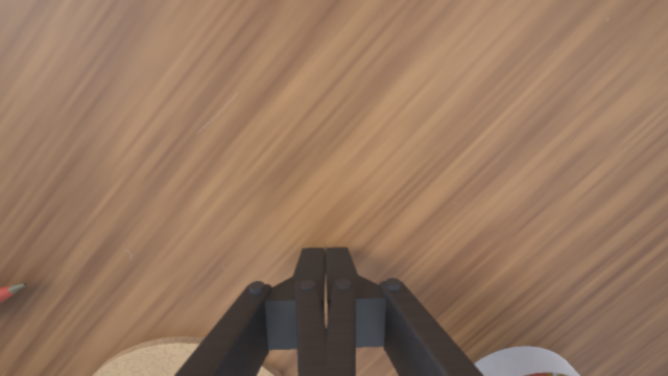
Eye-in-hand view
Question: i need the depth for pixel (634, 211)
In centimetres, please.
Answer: 13.8 centimetres.

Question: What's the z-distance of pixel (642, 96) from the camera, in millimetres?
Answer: 125 millimetres.

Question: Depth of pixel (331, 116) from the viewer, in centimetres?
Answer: 12.2 centimetres.

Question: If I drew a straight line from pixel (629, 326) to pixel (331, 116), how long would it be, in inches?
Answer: 6.5 inches.

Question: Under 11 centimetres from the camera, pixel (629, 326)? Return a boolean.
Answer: False

